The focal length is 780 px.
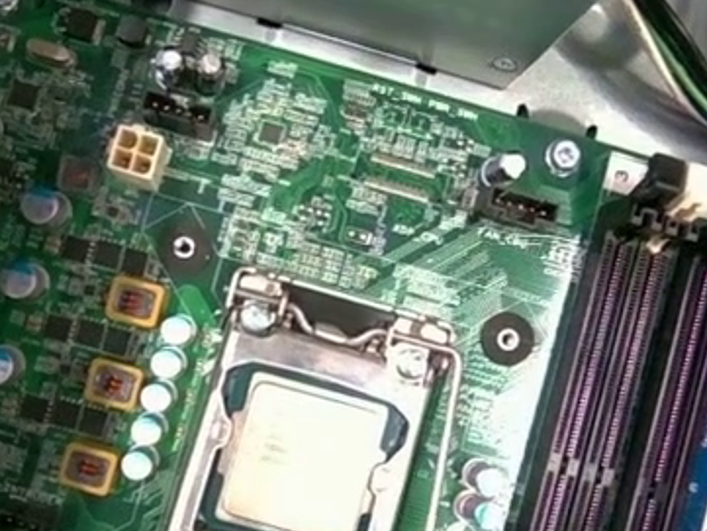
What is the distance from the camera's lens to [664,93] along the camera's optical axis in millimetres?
197

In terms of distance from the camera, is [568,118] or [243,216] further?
[568,118]

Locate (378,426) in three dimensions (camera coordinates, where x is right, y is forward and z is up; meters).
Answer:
(0.005, 0.167, -0.035)

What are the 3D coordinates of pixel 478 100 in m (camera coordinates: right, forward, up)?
(0.030, 0.192, 0.039)

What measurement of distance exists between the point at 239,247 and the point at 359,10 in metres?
0.06

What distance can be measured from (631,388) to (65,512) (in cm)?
12.8

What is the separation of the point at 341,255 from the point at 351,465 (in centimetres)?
4.6

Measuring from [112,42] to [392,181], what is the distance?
7.1 centimetres

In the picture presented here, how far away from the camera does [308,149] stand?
6.98 inches

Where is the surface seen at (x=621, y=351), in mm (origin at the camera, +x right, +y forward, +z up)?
(59, 177, -19)

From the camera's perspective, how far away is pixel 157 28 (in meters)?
0.17

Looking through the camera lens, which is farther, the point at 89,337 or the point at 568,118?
the point at 568,118

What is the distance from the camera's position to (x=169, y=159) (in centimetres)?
17.3

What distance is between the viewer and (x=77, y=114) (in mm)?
171

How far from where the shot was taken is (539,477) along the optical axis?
0.17m

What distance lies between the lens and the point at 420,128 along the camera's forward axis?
181mm

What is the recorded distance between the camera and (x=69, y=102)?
171mm

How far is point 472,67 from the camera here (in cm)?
18.4

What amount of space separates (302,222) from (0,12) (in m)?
0.08

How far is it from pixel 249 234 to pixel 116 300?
1.30 inches
